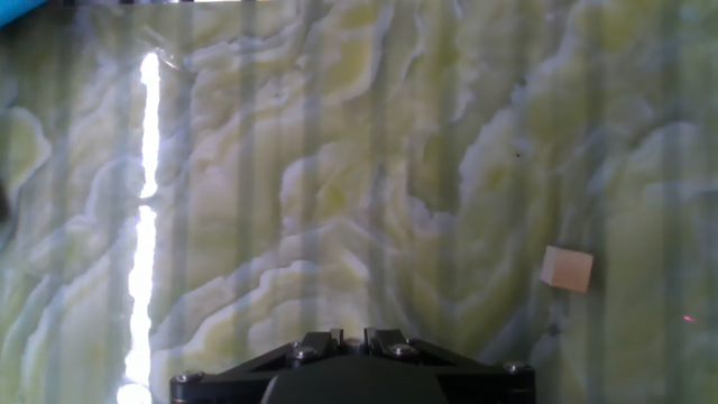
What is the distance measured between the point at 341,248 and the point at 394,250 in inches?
1.15

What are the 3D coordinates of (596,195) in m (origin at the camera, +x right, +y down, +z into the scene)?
(0.122, -0.001, 0.266)

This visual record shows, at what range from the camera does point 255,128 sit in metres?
0.289

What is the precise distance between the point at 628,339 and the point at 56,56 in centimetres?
36.1

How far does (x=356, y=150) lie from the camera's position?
0.925 ft

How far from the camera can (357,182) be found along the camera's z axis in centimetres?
28.1

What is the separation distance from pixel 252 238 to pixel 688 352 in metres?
0.236

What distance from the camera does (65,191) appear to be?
0.302 m

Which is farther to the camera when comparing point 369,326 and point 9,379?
point 9,379

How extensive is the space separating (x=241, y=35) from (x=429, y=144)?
125 millimetres

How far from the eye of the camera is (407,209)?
0.908 feet

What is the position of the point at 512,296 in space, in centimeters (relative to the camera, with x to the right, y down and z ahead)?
(7.9, 5.3, 26.8)

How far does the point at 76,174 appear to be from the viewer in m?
0.302

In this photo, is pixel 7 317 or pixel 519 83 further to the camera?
pixel 7 317

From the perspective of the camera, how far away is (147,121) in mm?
298

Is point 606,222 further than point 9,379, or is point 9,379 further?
point 9,379

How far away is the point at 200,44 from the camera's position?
296 millimetres

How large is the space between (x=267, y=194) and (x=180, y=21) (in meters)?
0.115

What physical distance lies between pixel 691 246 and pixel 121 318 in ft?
1.024

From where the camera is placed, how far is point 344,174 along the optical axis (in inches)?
11.11

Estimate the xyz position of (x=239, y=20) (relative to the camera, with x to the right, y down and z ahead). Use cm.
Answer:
(-7.1, -10.2, 29.4)
